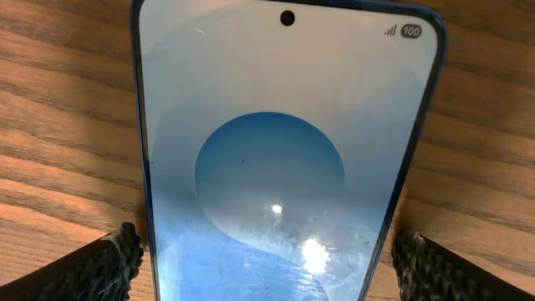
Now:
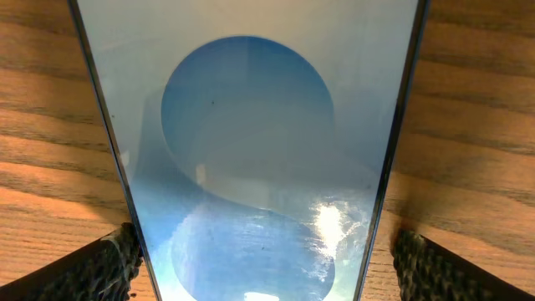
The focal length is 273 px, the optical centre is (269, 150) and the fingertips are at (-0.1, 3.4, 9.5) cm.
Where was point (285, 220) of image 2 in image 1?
[291, 265]
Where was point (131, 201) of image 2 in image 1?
[152, 228]
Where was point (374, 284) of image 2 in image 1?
out of view
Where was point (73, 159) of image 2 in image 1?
[103, 191]
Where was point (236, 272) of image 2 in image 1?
out of view
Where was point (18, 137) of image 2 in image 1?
[57, 167]
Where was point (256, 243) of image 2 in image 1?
[261, 283]
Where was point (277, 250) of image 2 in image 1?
[280, 291]
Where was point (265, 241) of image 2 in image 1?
[270, 281]
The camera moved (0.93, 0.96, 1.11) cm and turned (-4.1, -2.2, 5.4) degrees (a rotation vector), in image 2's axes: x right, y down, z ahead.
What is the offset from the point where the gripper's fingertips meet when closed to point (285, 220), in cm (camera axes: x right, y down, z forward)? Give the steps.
Same point in image 1: (291, 265)
Lens distortion: small
Corrected for the turn = (291, 265) rotated by (4.1, 2.2, -5.4) degrees = (310, 240)
Disparity in x = 310 − 285 = 25 px
Pixels from centre = 310 − 269 = 41 px
Depth = (focal length × move right − pixels from centre × move ahead) ÷ disparity = (273 × 0.93 − 41 × 1.11) ÷ 25 = (253.89 − 45.51) ÷ 25 = 208.38 ÷ 25 = 8.3 cm
Right of the camera = (x − centre x) × depth ÷ focal length = (285 − 269) × 8.3 ÷ 273 = 0.5 cm
Down from the camera = (y − centre y) × depth ÷ focal length = (220 − 150) × 8.3 ÷ 273 = 2.1 cm
From the fingertips = (right, down, depth) − fingertips = (0.5, 2.1, 8.3) − (-0.1, 3.4, 9.5) = (0.6, -1.3, -1.2) cm
Between the fingers? maybe
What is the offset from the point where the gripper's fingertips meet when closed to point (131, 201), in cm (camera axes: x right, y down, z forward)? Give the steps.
Same point in image 1: (152, 228)
Lens distortion: small
Corrected for the turn = (152, 228) rotated by (4.1, 2.2, -5.4) degrees = (173, 216)
Disparity in x = 173 − 131 = 42 px
Pixels from centre = 173 − 269 = -96 px
Depth = (focal length × move right − pixels from centre × move ahead) ÷ disparity = (273 × 0.93 − (-96) × 1.11) ÷ 42 = (253.89 − (-106.56)) ÷ 42 = 360.45 ÷ 42 = 8.6 cm
Right of the camera = (x − centre x) × depth ÷ focal length = (131 − 269) × 8.6 ÷ 273 = -4.3 cm
Down from the camera = (y − centre y) × depth ÷ focal length = (201 − 150) × 8.6 ÷ 273 = 1.6 cm
From the fingertips = (right, down, depth) − fingertips = (-4.3, 1.6, 8.6) − (-0.1, 3.4, 9.5) = (-4.2, -1.8, -0.9) cm
Between the fingers? no
